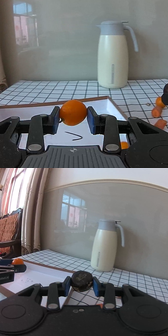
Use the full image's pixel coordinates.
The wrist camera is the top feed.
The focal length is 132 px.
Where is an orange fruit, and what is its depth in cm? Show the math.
Position in the image: (73, 112)
Edge pixels: (61, 120), (85, 105)
Span in pixels = √((85 - 61)² + (120 - 105)²) = 28 px
Actual span ≈ 3.1 cm
Depth = focal length × actual span / span in pixels = 132 × 3.1 / 28 = 14.6 cm
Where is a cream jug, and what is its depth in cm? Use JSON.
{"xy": [112, 56], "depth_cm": 48.8}
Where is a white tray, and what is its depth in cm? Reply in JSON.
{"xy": [110, 106], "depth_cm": 35.0}
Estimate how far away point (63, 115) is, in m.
0.139
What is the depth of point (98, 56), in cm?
53.3
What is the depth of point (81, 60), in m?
0.636
